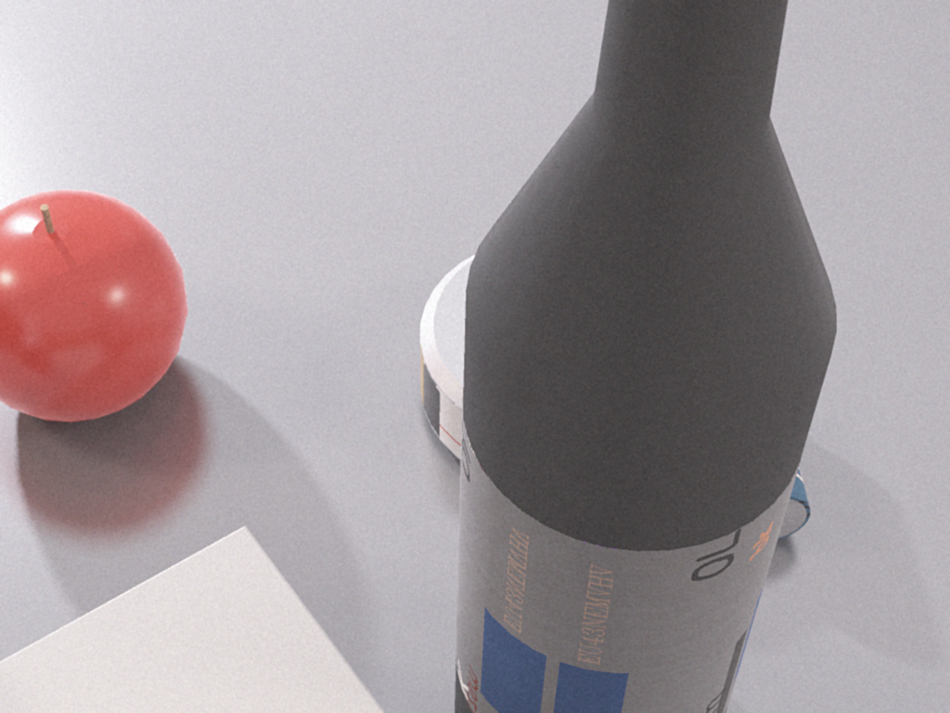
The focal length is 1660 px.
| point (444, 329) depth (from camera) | 53.2cm |
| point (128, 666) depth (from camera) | 41.9cm |
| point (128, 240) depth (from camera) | 51.5cm |
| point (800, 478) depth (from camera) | 51.5cm |
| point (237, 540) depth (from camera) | 44.4cm |
